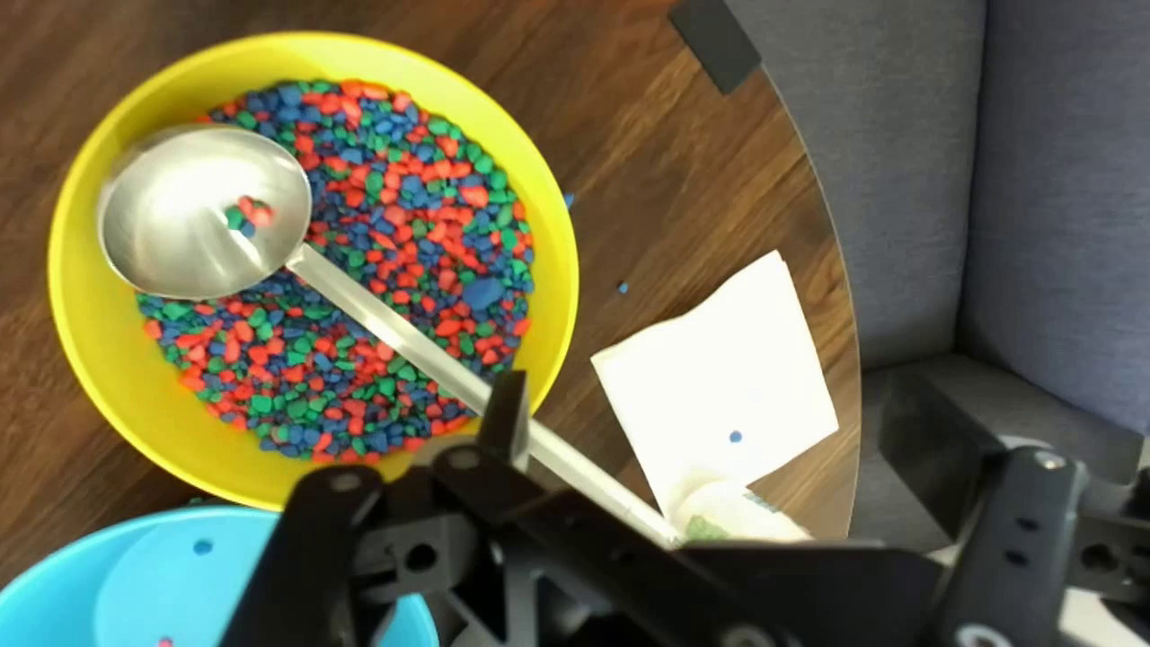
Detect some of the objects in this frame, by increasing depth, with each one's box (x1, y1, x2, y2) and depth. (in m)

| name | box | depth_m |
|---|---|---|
| yellow bowl | [49, 32, 578, 510] | 0.224 |
| metal ladle | [97, 124, 678, 545] | 0.230 |
| blue bowl | [0, 506, 439, 647] | 0.303 |
| white paper napkin | [591, 252, 837, 518] | 0.375 |
| gray sofa | [728, 0, 1150, 550] | 1.206 |

